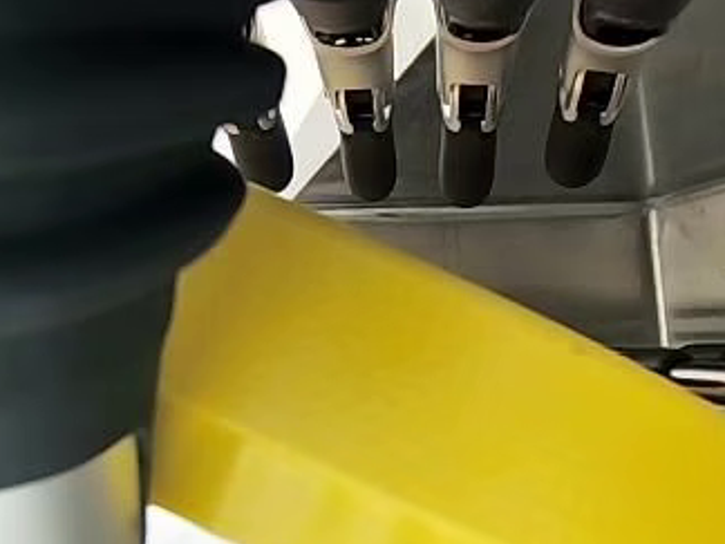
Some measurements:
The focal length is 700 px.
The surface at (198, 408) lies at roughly 10.2 centimetres from the camera.
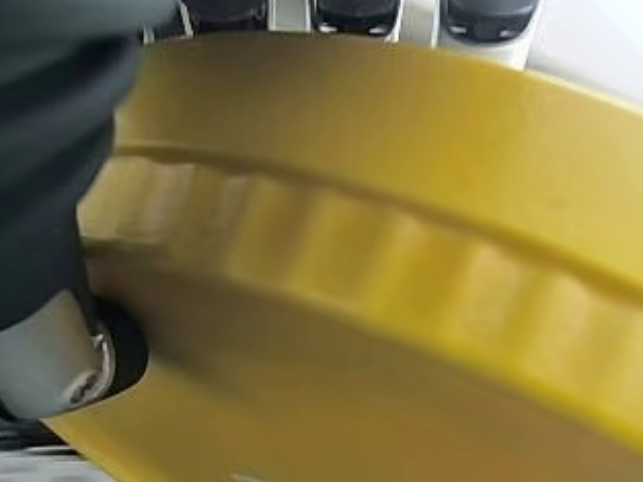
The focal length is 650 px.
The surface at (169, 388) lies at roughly 12.2 centimetres from the camera.
